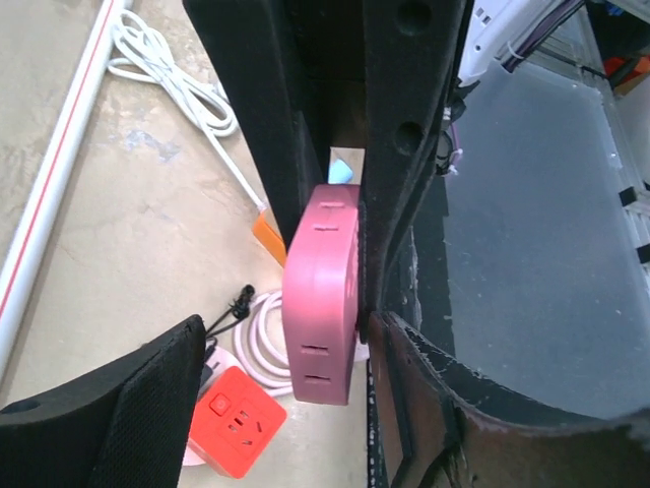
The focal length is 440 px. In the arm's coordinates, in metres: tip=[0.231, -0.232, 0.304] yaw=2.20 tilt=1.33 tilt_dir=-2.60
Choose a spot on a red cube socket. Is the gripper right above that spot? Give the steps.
Red cube socket: pixel (240, 417)
Where the gripper would land: (294, 319)
Gap right in the picture ≈ 0.020 m (measured in the arm's xy plane; from this camera angle, the point appears left of the landing spot)
Gap up in the picture ≈ -0.011 m
Picture right, in the arm's axes = (cos(yaw), sin(yaw)) = (cos(2.20), sin(2.20)) = (-0.589, 0.808)
Picture up, in the arm's axes = (-sin(yaw), cos(yaw)) = (-0.808, -0.589)
Move = gap right * picture right + gap up * picture up = 0.020 * (-0.589, 0.808) + (-0.011) * (-0.808, -0.589) = (-0.003, 0.023) m
Goal = tip + move = (0.231, -0.232) + (-0.003, 0.023) = (0.228, -0.209) m
Length of the move = sqrt((-0.003)^2 + 0.023^2) = 0.023 m
Lined up (within 0.02 m)? 0.023 >= 0.02, so no
